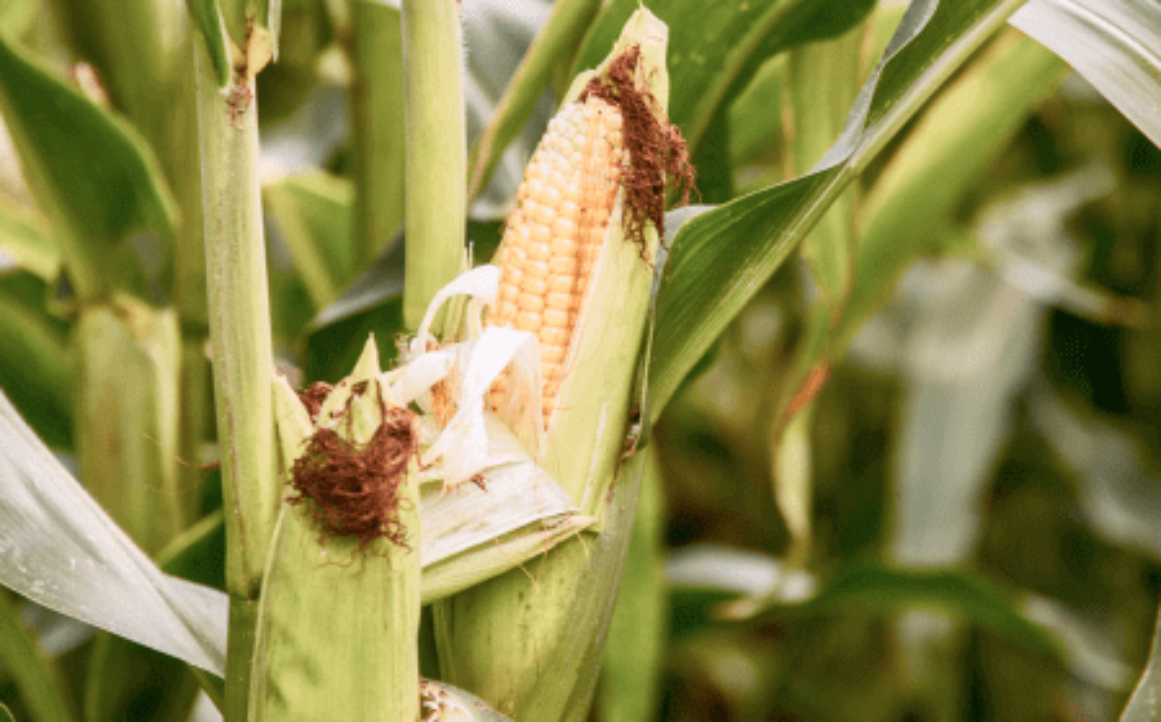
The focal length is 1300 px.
- The brown silk tuft located at [646, 148] — depth (centimeters)? Leave out the unit.
= 45.7
- What is the longest measurement of the brown silk tuft located at [646, 148] (centimeters)? Leave out the unit.
= 6.6
- Looking at this photo, what's the depth of the corn cob (centimeters)? Leave out the unit.
= 46.8
